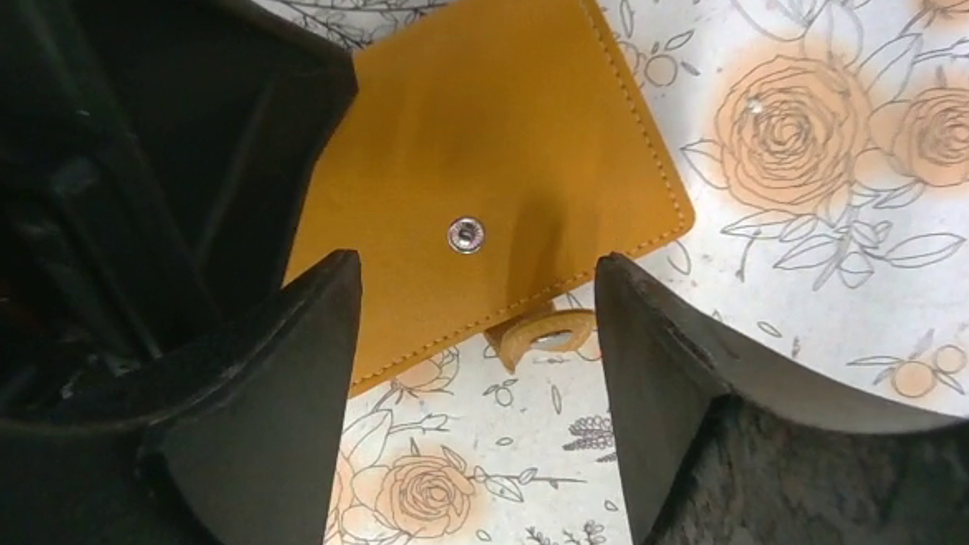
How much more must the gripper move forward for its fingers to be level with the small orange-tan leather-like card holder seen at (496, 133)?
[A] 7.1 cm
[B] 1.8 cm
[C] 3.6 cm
[C] 3.6 cm
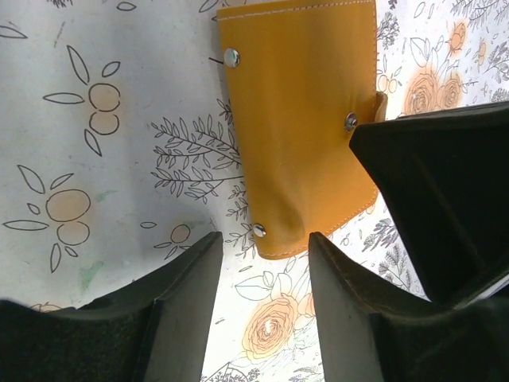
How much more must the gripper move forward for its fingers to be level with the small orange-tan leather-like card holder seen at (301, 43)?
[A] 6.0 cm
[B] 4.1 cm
[B] 4.1 cm
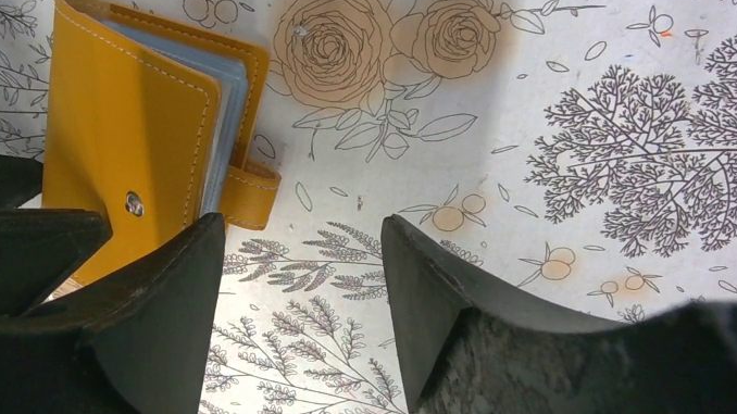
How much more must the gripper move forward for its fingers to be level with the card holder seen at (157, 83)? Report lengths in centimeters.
1.7 cm
